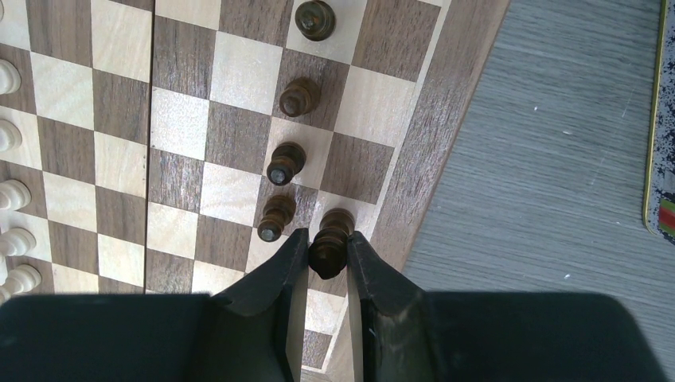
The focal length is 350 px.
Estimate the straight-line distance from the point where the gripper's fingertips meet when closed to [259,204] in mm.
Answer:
49

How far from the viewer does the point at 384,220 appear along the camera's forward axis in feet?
0.585

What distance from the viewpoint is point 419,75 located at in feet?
0.491

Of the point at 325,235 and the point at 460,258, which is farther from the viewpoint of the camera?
the point at 460,258

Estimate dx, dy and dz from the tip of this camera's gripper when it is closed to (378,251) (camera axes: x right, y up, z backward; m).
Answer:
(0.027, -0.012, -0.036)

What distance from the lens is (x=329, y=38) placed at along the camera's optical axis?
14.7 cm

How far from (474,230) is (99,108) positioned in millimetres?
211

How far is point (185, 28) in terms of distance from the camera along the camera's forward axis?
5.88 inches

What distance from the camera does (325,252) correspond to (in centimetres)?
13.2

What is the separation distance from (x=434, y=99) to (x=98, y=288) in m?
0.224

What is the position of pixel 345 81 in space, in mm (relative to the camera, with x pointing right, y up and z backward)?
(6, 51, -153)

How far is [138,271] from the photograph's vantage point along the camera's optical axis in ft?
0.670

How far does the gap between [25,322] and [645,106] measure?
236 mm

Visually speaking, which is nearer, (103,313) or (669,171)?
(103,313)

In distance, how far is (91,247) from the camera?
0.657 feet

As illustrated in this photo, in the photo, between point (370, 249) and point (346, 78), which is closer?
point (370, 249)

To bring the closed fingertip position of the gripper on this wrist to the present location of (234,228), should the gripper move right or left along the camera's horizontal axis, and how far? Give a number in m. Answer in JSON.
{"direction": "left", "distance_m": 0.051}

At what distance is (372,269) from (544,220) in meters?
0.150

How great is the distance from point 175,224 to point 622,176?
24.4 centimetres

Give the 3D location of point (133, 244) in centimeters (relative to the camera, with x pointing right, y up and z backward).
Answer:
(-11.5, -2.9, -19.7)

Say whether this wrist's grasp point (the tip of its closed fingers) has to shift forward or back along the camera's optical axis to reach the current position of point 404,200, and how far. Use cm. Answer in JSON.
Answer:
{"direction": "forward", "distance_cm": 2.3}

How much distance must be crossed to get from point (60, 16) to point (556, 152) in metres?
0.249

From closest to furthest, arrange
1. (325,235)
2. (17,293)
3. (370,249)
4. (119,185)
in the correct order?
(370,249) < (325,235) < (119,185) < (17,293)

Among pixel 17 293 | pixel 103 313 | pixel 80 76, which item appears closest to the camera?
pixel 103 313

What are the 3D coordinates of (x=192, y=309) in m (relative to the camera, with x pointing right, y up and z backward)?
(-0.017, -0.013, -0.040)

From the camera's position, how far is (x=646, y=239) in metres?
0.196

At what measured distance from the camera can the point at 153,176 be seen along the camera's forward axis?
179mm
